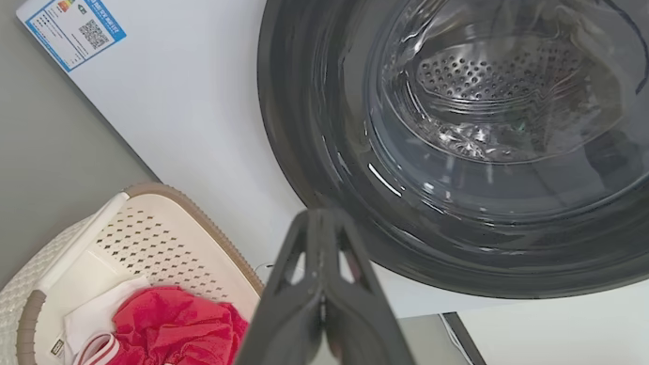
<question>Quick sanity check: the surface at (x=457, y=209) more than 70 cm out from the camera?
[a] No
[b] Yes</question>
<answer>a</answer>
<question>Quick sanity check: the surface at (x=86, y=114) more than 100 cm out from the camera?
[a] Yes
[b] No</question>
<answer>b</answer>
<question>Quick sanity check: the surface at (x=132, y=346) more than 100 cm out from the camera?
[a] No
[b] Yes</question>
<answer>a</answer>
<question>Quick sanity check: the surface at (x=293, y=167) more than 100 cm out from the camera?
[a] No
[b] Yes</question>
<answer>a</answer>
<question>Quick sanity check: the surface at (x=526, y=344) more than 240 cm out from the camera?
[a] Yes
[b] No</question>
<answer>b</answer>
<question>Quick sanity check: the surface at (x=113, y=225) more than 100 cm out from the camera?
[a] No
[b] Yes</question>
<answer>a</answer>
